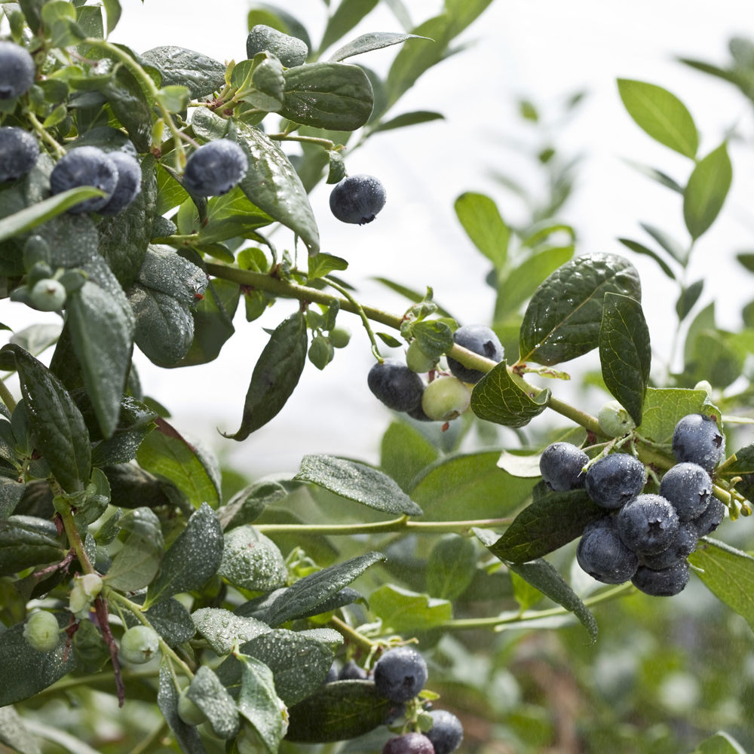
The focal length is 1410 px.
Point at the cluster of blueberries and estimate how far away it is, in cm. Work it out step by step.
Pixel: (639, 515)
Endpoints: (576, 554), (724, 452)
Apparent span = √((724 − 576)² + (554 − 452)²) = 180 px
Physical span ≈ 4.4 cm
Depth = focal length × physical span ÷ apparent span = 1410 × 4.4 ÷ 180 = 34.5 cm
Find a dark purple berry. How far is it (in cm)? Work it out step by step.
Pixel: (479, 346)
Endpoints: (459, 378), (488, 327)
Apparent span = √((488 − 459)² + (378 − 327)²) = 59 px
Physical span ≈ 1.7 cm
Depth = focal length × physical span ÷ apparent span = 1410 × 1.7 ÷ 59 = 40.6 cm
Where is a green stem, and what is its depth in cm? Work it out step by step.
Pixel: (384, 527)
Endpoints: (257, 529), (510, 520)
Apparent span = √((510 − 257)² + (529 − 520)²) = 253 px
Physical span ≈ 7.5 cm
Depth = focal length × physical span ÷ apparent span = 1410 × 7.5 ÷ 253 = 41.8 cm
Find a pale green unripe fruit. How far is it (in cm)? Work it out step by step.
Pixel: (445, 399)
Endpoints: (422, 409), (468, 389)
Apparent span = √((468 − 422)² + (409 − 389)²) = 50 px
Physical span ≈ 1.4 cm
Depth = focal length × physical span ÷ apparent span = 1410 × 1.4 ÷ 50 = 39.5 cm
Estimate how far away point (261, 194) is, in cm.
31.4
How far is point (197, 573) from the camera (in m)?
0.34
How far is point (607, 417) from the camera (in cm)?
36.0
